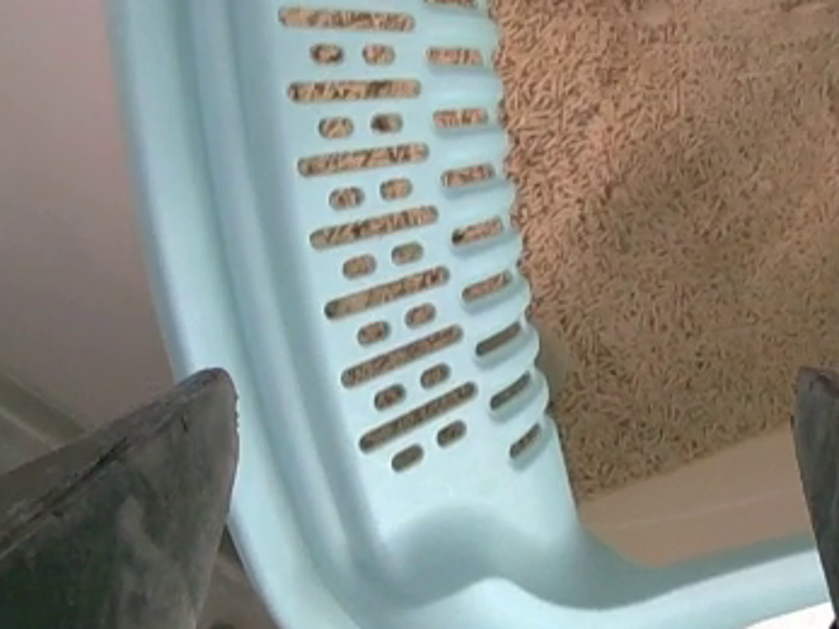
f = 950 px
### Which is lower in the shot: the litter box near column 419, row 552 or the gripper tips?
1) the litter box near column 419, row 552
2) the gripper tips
1) the litter box near column 419, row 552

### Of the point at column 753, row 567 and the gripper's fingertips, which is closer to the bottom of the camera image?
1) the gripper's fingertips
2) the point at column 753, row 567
2) the point at column 753, row 567

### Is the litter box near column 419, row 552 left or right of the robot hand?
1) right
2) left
2) left

